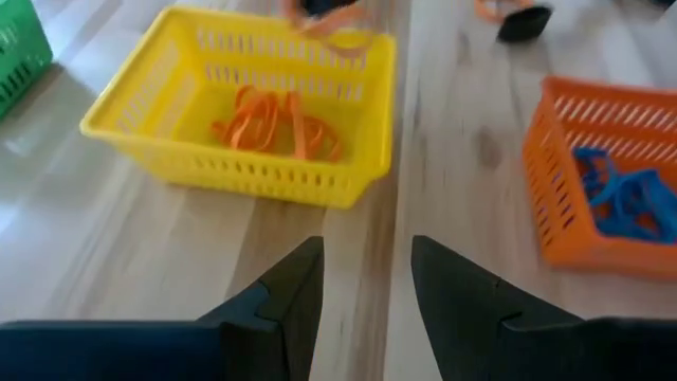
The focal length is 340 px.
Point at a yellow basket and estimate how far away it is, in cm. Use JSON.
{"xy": [207, 52], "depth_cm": 23.8}
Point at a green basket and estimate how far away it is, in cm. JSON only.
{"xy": [24, 46], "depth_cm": 23.7}
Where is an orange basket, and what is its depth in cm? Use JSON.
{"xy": [617, 120], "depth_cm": 22.2}
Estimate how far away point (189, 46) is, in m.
0.234
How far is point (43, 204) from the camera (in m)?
0.203
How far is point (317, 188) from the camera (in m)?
0.187
